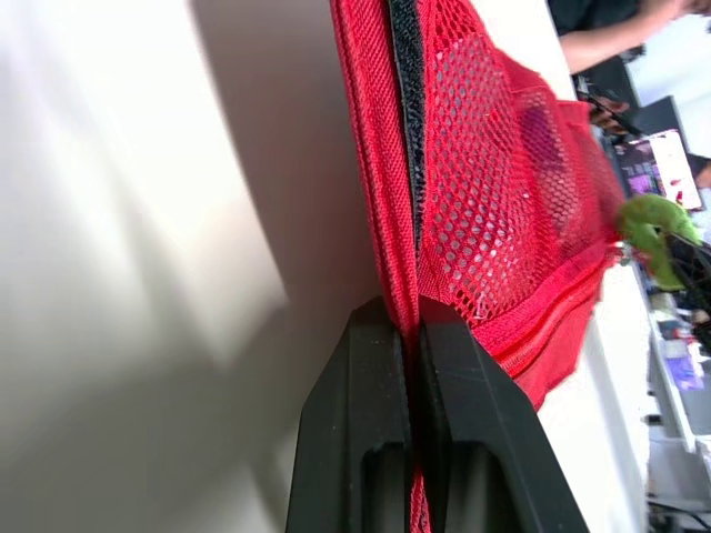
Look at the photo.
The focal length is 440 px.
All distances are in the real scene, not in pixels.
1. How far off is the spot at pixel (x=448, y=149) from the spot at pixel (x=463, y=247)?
Around 2.8 cm.
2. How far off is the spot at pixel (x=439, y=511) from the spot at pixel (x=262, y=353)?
Around 4.2 cm.
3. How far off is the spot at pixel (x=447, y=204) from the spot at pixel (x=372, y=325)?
Around 5.6 cm.
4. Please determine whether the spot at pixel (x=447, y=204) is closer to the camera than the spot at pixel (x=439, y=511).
No.
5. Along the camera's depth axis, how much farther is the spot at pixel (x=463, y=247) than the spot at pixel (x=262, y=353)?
Around 3.4 cm.
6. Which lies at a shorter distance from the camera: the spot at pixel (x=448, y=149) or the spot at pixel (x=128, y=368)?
The spot at pixel (x=128, y=368).
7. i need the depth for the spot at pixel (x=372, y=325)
Around 7.4 cm.
